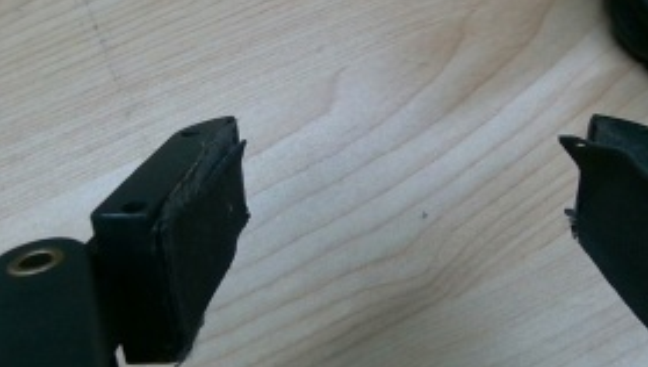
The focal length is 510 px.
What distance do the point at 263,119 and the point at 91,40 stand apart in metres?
0.07

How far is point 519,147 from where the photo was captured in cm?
16.0

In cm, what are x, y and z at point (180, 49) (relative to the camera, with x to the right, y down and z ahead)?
(-5.1, -4.8, 18.7)

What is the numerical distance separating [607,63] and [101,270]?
169 mm

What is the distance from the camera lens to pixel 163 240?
0.07 metres

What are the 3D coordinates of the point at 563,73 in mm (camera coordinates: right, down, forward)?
(84, -39, 167)

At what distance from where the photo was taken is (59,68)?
0.19 meters

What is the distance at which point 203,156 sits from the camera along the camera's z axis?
9.2 centimetres

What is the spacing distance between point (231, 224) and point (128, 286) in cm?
2.7

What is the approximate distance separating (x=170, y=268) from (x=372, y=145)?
0.10 meters

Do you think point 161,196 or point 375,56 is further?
point 375,56

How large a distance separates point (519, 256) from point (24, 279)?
12.4 cm

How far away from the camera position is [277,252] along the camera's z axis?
15.6 cm

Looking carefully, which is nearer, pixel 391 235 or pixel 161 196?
pixel 161 196

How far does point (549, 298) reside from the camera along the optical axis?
142 millimetres

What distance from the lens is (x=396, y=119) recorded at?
0.551ft

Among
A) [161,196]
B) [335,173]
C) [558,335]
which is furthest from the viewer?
[335,173]

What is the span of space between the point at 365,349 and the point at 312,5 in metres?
0.12

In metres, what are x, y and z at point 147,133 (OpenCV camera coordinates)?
(-0.058, -0.017, 0.175)

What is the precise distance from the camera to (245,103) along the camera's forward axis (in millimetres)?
176

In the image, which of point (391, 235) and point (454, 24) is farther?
point (454, 24)

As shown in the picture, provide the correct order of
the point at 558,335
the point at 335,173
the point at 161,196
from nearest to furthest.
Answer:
the point at 161,196
the point at 558,335
the point at 335,173

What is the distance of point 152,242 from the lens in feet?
0.25
